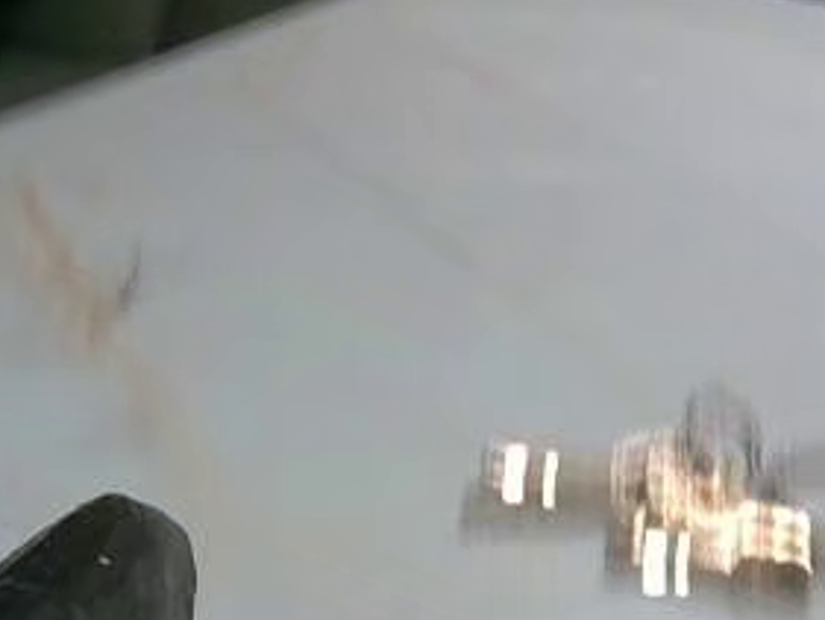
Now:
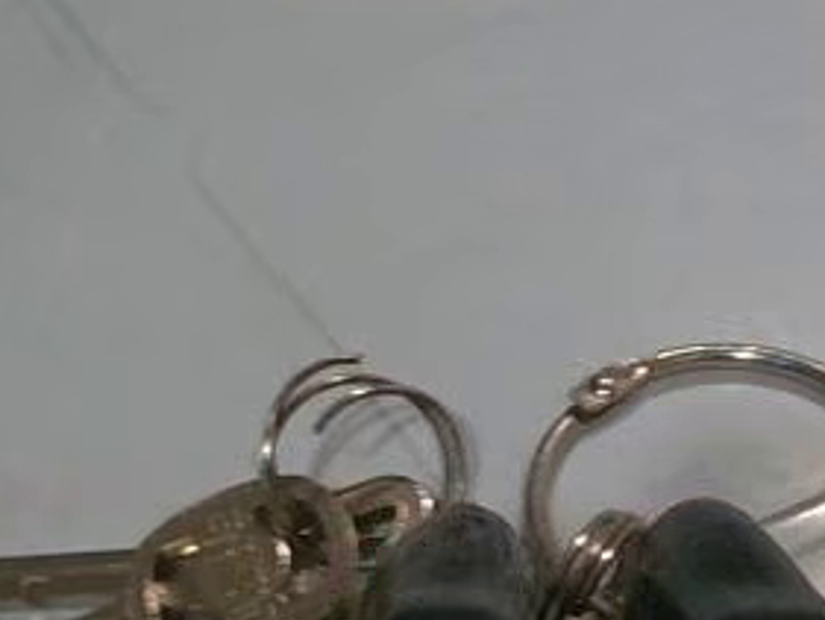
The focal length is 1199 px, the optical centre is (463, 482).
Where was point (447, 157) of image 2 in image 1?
[680, 370]
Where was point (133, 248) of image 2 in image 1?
[512, 375]
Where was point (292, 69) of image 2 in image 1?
[575, 312]
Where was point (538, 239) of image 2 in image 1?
[742, 413]
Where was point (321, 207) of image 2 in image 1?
[616, 378]
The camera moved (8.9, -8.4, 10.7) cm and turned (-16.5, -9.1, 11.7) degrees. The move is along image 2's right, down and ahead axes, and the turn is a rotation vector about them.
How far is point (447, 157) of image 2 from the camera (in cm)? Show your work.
Match in image 1: (680, 370)
Lens distortion: small
Without the rotation = (680, 370) rotated by (16.5, 9.1, -11.7) degrees = (841, -80)
Shift in x = 841 − 447 = 394 px
Pixels from centre = 841 − 463 = 378 px
Depth = (focal length × move right − pixels from centre × move ahead) / shift = (1199 × 8.9 − 378 × 10.7) / 394 = (10671.1 − 4044.6) / 394 = 6626.5 / 394 = 16.8 cm
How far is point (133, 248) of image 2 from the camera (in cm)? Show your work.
Match in image 1: (512, 375)
Lens distortion: small
Without the rotation = (512, 375) rotated by (16.5, 9.1, -11.7) degrees = (654, -26)
Shift in x = 654 − 133 = 521 px
Pixels from centre = 654 − 463 = 191 px
Depth = (focal length × move right − pixels from centre × move ahead) / shift = (1199 × 8.9 − 191 × 10.7) / 521 = (10671.1 − 2043.7) / 521 = 8627.4 / 521 = 16.6 cm
